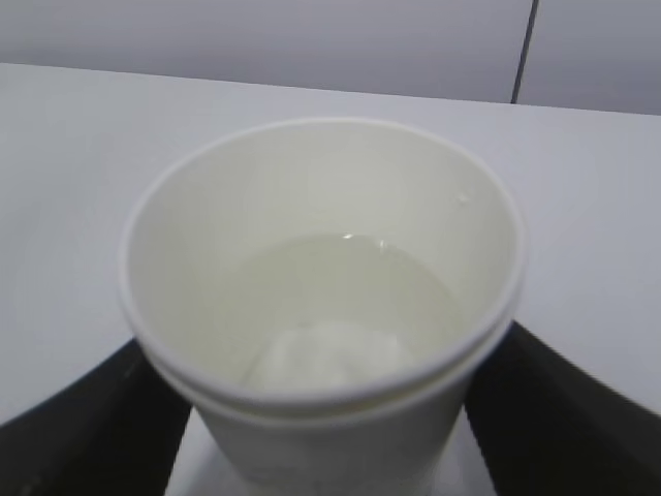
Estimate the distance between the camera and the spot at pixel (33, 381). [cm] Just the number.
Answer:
17.2
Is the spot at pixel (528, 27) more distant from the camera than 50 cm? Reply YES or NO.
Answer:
NO.
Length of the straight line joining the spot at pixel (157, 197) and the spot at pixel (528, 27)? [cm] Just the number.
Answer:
30.8
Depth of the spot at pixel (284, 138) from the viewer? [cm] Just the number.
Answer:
11.8
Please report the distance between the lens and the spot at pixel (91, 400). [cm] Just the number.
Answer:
8.0
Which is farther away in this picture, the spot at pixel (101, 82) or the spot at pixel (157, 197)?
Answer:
spot at pixel (101, 82)
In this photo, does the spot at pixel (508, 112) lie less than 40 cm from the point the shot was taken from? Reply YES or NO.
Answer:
YES.
